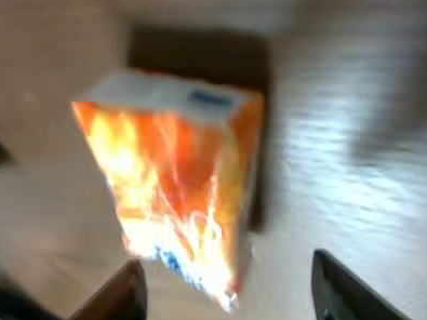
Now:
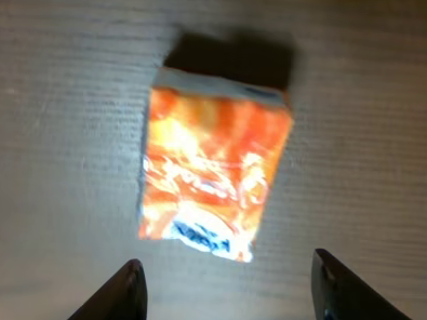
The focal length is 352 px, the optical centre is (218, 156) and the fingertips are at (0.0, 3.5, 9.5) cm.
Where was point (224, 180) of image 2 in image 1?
[170, 209]
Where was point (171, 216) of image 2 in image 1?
[146, 236]
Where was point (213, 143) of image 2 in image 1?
[142, 167]
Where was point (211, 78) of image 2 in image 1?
[160, 80]
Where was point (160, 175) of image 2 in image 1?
[123, 193]
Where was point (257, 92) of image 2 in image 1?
[203, 98]
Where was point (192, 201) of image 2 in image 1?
[155, 226]
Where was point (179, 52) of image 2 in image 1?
[135, 48]
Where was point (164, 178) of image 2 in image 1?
[127, 197]
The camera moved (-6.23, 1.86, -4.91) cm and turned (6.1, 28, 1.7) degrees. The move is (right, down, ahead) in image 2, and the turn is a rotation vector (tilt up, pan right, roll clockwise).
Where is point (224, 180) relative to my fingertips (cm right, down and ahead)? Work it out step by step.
In image 1: (170, 209)
Lens distortion: small
Corrected for the turn = (170, 209) rotated by (-6.1, -28, -1.7) degrees = (-37, 270)
Shift in x = -37 - 224 = -261 px
Pixels from centre = -37 - 218 = -255 px
Depth = (focal length · move right - pixels from centre · move ahead) / shift = (352 · (-6.23) - (-255) · (-4.91)) / (-261) = (-2192.96 - 1252.05) / (-261) = -3445.01 / (-261) = 13.2 cm
Right of the camera = (x - centre x) · depth / focal length = (224 - 218) · 13.2 / 352 = 0.2 cm
Down from the camera = (y - centre y) · depth / focal length = (180 - 156) · 13.2 / 352 = 0.9 cm
Offset = (right, down, depth) - fingertips = (0.2, 0.9, 13.2) - (0.0, 3.5, 9.5) = (0.2, -2.6, 3.7) cm
Between the fingers? no
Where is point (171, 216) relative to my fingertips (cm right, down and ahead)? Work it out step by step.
In image 1: (146, 236)
Lens distortion: small
Corrected for the turn = (146, 236) rotated by (-6.1, -28, -1.7) degrees = (-76, 312)
Shift in x = -76 - 171 = -247 px
Pixels from centre = -76 - 218 = -294 px
Depth = (focal length · move right - pixels from centre · move ahead) / shift = (352 · (-6.23) - (-294) · (-4.91)) / (-247) = (-2192.96 - 1443.54) / (-247) = -3636.5 / (-247) = 14.7 cm
Right of the camera = (x - centre x) · depth / focal length = (171 - 218) · 14.7 / 352 = -2.0 cm
Down from the camera = (y - centre y) · depth / focal length = (216 - 156) · 14.7 / 352 = 2.5 cm
Offset = (right, down, depth) - fingertips = (-2.0, 2.5, 14.7) - (0.0, 3.5, 9.5) = (-2.0, -1.0, 5.2) cm
Between the fingers? no
